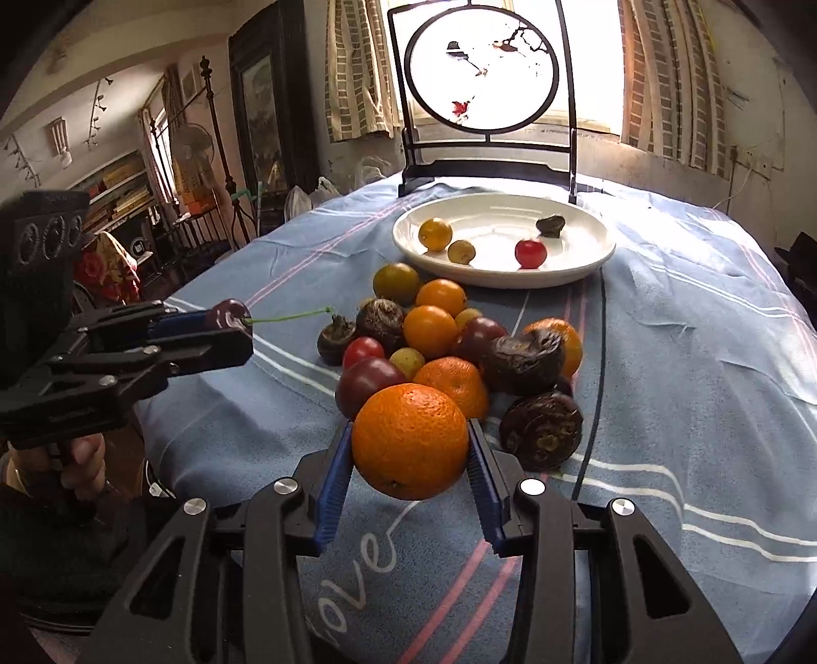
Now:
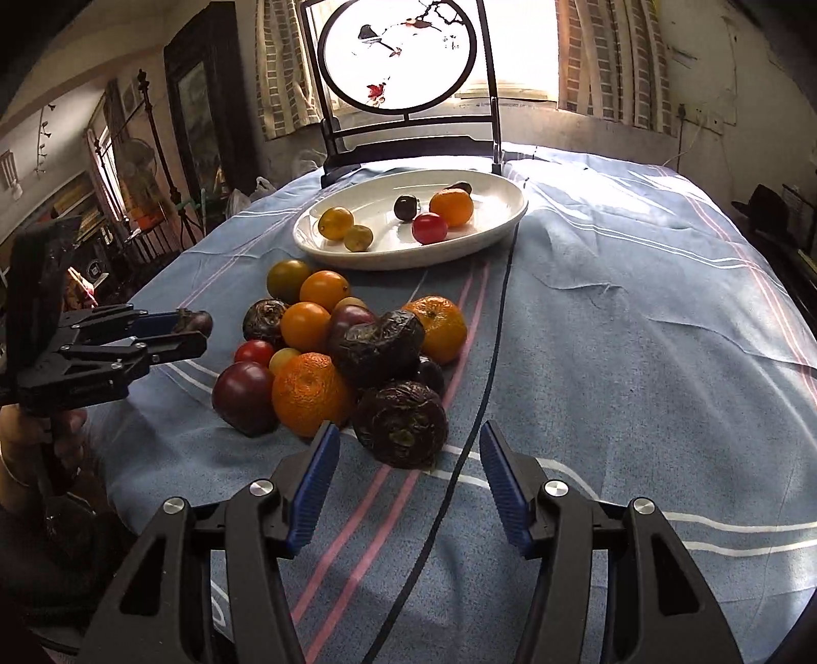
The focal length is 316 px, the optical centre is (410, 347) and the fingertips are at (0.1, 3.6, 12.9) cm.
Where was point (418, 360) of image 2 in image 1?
[558, 375]
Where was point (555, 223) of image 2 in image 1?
[635, 262]
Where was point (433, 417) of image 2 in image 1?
[577, 425]
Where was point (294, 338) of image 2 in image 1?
[420, 340]
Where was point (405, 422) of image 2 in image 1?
[555, 428]
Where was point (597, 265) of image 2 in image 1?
[676, 306]
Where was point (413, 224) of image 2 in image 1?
[516, 247]
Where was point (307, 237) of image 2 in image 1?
[408, 244]
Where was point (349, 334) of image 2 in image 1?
[504, 345]
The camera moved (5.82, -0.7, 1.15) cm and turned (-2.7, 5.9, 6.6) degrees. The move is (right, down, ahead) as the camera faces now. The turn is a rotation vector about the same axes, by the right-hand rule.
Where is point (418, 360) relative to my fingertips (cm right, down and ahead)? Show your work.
Same point in image 1: (558, 375)
Lens distortion: too large to triangulate
Estimated depth ≈ 14.5 cm
Right of the camera = (x − centre x) × depth / focal length = (418 − 410) × 14.5 / 316 = 0.4 cm
Down from the camera = (y − centre y) × depth / focal length = (360 − 347) × 14.5 / 316 = 0.6 cm
From the fingertips = (right, down, depth) − fingertips = (0.4, 0.6, 14.5) − (0.1, 3.6, 12.9) = (0.3, -3.0, 1.6) cm
Would closing now pinch that exact spot? no
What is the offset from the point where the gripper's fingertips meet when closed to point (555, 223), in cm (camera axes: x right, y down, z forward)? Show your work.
Same point in image 1: (635, 262)
Lens distortion: too large to triangulate
Estimated depth ≈ 27.7 cm
Right of the camera ≈ 14.7 cm
Down from the camera ≈ -12.6 cm
From the fingertips = (right, down, depth) − fingertips = (14.7, -12.6, 27.7) − (0.1, 3.6, 12.9) = (14.6, -16.2, 14.8) cm
Would closing now pinch that exact spot? no
